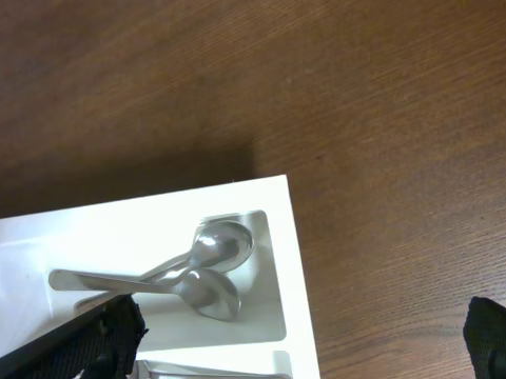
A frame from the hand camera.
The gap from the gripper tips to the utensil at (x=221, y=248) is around nineteen centimetres.
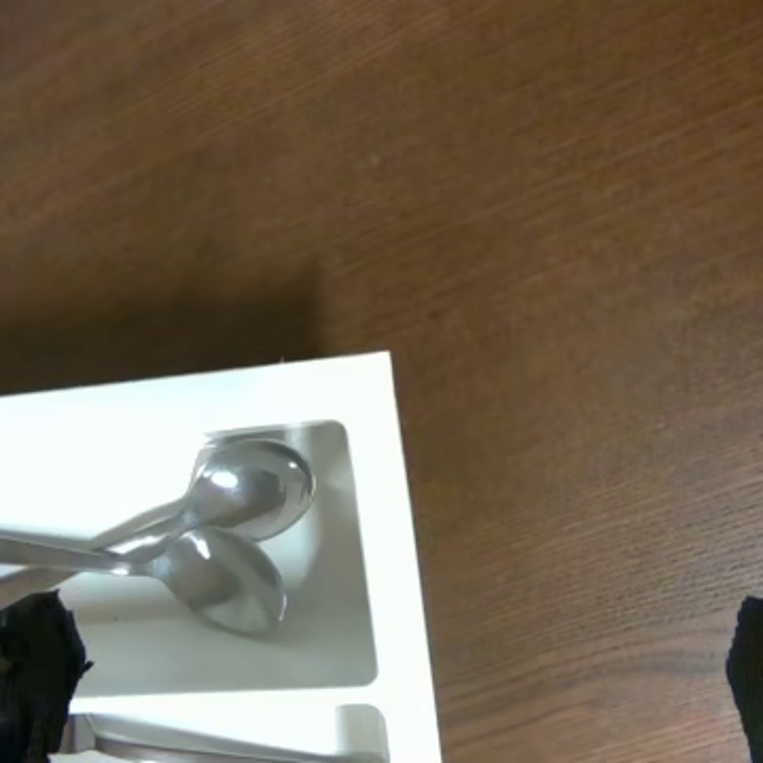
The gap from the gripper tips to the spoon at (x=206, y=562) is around twenty centimetres.
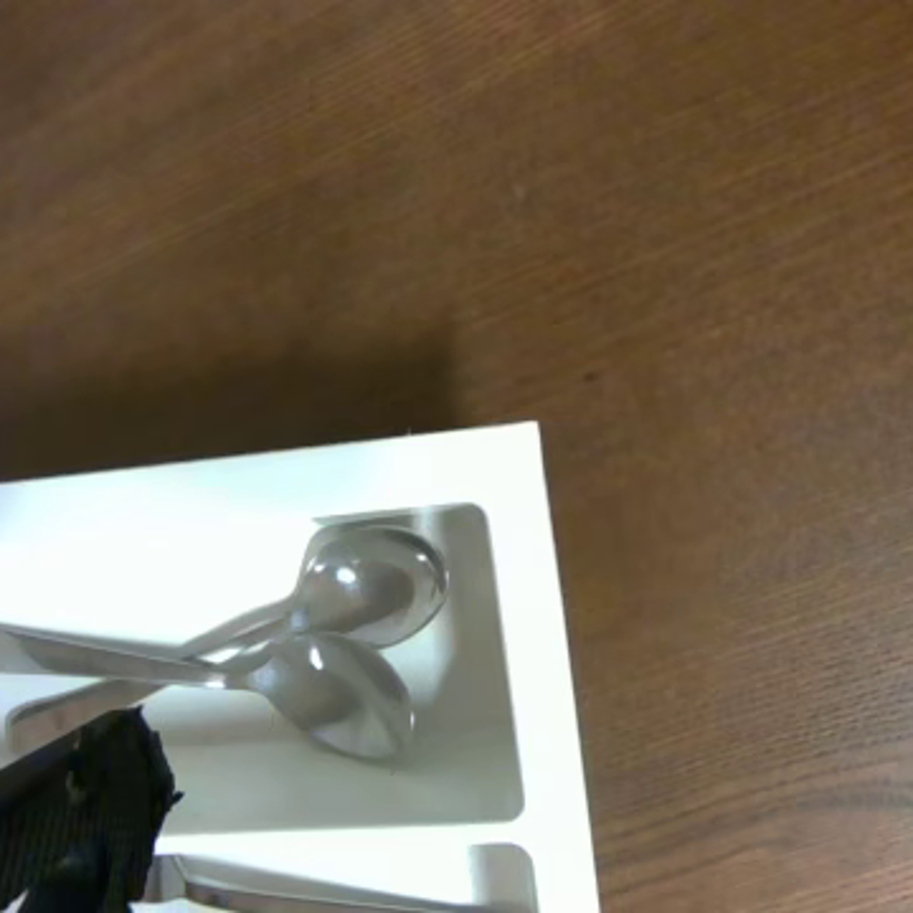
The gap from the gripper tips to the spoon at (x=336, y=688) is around twenty centimetres.
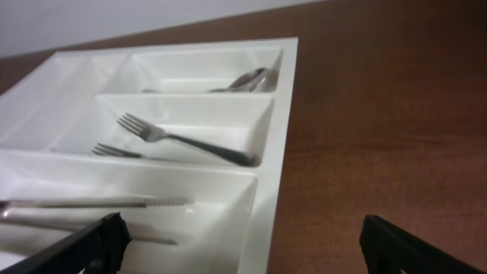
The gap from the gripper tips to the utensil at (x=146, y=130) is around twenty-seven centimetres.
